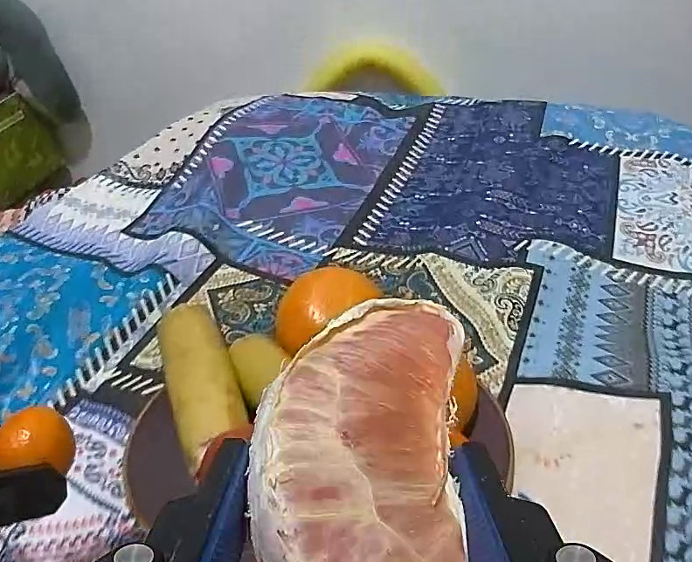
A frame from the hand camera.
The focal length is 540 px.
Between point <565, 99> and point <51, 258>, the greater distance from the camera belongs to point <565, 99>.
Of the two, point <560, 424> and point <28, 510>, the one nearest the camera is point <28, 510>.
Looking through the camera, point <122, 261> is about 43.1 centimeters away.
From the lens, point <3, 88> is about 128.5 centimeters away.
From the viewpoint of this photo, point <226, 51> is 130.5 centimeters away.
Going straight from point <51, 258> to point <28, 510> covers 34.5 centimeters.
